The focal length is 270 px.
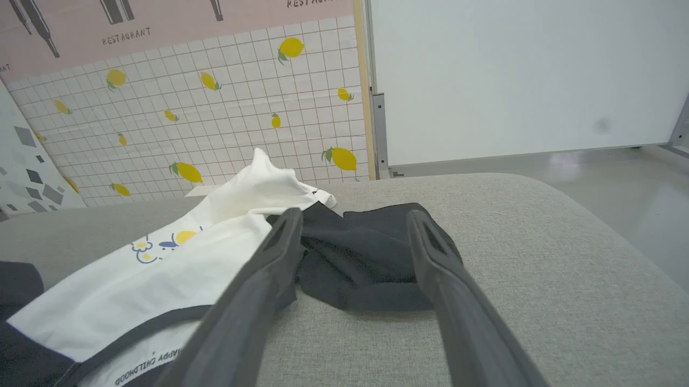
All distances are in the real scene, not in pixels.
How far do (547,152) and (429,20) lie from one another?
651 mm

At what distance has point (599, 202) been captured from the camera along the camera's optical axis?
82.5cm

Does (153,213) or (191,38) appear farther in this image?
(191,38)

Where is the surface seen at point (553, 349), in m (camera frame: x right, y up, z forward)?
(0.145, -0.109, 0.176)

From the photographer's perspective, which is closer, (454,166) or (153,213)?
(153,213)

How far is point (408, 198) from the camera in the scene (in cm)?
35.9

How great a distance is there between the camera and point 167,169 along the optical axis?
95.4 centimetres

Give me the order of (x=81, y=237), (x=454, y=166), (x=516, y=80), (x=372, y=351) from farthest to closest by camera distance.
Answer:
(x=454, y=166) → (x=516, y=80) → (x=81, y=237) → (x=372, y=351)

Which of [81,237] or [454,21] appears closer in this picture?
[81,237]

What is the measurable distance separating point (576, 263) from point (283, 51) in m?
0.762

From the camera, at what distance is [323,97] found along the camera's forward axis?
0.774m

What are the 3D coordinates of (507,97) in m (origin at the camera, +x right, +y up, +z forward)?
(0.564, 0.324, 0.891)

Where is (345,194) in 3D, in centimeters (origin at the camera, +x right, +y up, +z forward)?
(0.4, -0.3, 38.1)

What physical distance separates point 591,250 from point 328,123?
26.98 inches

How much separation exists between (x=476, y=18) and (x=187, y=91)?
2.987 feet

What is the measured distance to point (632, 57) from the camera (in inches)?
31.11

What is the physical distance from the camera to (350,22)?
26.49 inches

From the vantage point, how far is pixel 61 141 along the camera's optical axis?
3.055 feet

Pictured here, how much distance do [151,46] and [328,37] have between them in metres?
0.515

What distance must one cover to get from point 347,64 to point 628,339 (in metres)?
0.738

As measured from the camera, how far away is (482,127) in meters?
0.949

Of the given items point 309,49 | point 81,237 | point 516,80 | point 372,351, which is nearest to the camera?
point 372,351

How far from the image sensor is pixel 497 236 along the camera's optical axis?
278 mm
